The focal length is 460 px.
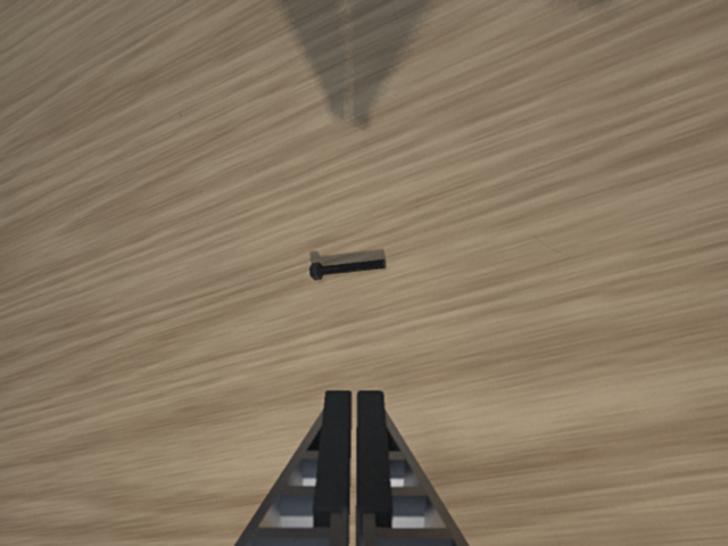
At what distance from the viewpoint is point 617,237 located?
0.155 metres

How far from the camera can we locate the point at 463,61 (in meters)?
0.166

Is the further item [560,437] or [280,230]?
[280,230]

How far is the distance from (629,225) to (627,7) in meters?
0.070

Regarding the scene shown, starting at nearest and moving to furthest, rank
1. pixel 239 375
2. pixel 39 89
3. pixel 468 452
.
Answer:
pixel 468 452 < pixel 239 375 < pixel 39 89

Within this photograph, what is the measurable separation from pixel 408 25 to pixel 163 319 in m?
0.165

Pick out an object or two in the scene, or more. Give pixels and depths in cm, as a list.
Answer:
- bolt (344, 267): 18.1 cm

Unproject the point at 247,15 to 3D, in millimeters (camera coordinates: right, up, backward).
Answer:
(-48, 107, -191)

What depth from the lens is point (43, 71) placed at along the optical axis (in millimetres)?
227

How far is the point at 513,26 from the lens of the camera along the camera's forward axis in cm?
16.0

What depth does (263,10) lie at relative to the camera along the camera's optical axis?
0.189 metres

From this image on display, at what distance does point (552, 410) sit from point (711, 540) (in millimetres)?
63

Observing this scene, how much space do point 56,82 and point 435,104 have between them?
0.616 feet

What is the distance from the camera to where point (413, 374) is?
18.0 centimetres

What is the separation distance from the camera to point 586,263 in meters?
0.158

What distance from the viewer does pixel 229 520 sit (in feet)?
0.697

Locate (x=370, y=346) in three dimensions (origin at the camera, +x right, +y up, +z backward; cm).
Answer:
(0.3, -2.9, -18.5)

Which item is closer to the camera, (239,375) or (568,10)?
(568,10)
